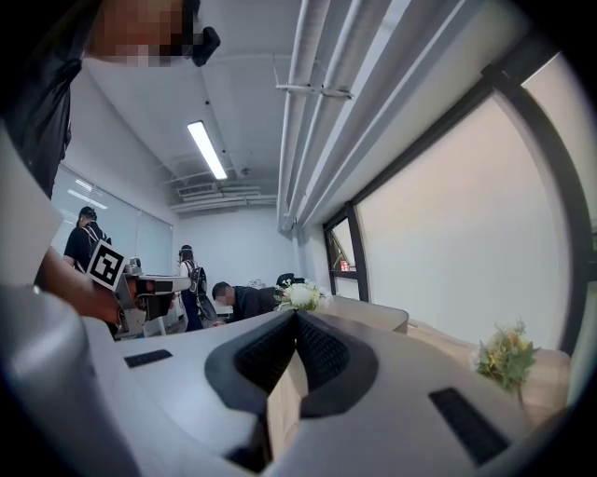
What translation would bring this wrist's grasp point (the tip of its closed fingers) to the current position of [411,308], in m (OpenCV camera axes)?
(0.921, 0.492, 0.766)

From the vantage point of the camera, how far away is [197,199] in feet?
8.900

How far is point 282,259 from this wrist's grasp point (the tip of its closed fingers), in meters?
3.174

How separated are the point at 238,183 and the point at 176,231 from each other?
200.8 cm

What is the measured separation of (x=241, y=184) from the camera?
2999 mm

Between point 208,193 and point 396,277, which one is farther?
point 208,193

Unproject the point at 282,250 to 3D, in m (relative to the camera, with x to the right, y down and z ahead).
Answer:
(-0.345, 0.228, 3.283)

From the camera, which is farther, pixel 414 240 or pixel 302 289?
pixel 414 240

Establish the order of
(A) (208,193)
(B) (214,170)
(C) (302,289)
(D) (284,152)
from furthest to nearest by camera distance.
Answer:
(A) (208,193) → (B) (214,170) → (D) (284,152) → (C) (302,289)

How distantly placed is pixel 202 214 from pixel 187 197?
63.5cm

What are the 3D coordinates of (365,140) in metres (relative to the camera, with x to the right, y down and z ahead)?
(0.464, -0.684, 0.785)

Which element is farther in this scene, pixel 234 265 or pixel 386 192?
pixel 234 265

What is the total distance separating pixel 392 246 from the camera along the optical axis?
1.086m

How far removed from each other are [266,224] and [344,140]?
8.821 feet

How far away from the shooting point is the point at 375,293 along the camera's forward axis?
4.355 ft

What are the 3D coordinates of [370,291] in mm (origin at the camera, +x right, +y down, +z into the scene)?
(816, 561, 1405)

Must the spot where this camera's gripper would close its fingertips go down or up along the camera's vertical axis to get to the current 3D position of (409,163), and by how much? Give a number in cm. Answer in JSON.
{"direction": "up", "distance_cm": 61.1}

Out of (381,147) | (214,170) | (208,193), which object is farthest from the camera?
(208,193)

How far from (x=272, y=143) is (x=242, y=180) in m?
1.207

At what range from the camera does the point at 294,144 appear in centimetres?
92.6

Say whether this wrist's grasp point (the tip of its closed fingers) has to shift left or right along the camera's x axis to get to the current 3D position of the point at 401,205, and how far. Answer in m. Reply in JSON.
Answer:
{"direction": "right", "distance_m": 0.827}

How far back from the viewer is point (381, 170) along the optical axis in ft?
3.277

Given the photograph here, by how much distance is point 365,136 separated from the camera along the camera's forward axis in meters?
0.784

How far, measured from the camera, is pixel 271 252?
127.34 inches

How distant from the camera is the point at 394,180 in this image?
0.967 m

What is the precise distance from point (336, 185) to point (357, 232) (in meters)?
0.582

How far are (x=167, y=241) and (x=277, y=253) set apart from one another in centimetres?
265.1
